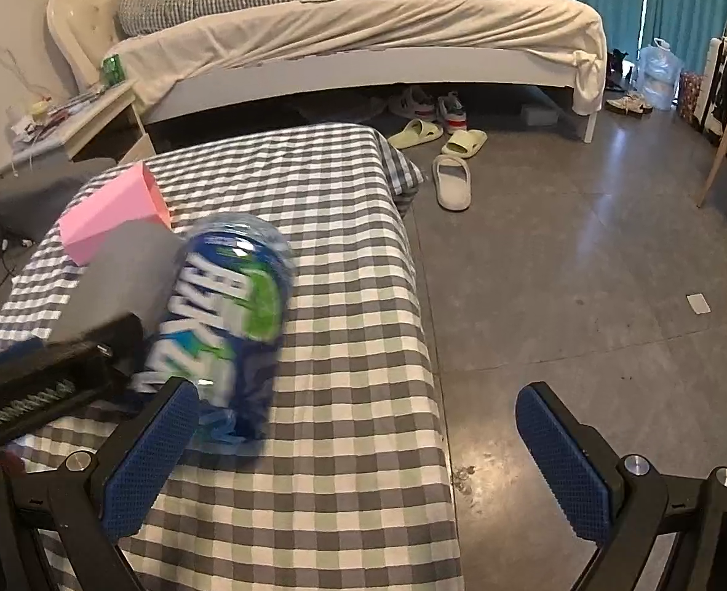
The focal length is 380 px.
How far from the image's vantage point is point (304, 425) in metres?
0.184

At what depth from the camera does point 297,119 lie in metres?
1.460

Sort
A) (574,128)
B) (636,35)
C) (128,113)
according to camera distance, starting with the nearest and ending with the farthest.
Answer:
(128,113), (574,128), (636,35)

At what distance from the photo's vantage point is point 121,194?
0.254m

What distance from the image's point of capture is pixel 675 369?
667 millimetres

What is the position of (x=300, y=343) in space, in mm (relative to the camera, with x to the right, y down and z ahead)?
(-36, 28, 218)

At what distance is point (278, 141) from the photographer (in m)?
0.391

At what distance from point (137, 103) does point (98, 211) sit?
1.223m

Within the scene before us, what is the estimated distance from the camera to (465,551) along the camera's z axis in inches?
20.46

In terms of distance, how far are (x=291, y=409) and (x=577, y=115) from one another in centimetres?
165.8

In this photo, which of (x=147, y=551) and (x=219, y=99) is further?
(x=219, y=99)

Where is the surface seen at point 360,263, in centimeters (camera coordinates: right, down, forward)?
(-0.2, -2.1, 25.5)

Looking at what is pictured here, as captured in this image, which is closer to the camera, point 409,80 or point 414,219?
point 414,219

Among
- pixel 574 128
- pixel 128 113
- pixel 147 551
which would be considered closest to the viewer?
pixel 147 551

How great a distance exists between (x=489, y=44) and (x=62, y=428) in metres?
1.437

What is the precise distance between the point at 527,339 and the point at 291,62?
1.123 metres

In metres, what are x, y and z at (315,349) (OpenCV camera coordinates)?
(-0.027, 0.031, 0.214)

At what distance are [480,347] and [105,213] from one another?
71.9 cm

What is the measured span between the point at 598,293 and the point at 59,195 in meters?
1.296

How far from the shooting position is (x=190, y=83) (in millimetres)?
1117

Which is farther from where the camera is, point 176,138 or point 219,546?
point 176,138

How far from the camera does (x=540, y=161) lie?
1242mm

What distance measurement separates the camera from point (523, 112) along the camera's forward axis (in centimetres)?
142.4
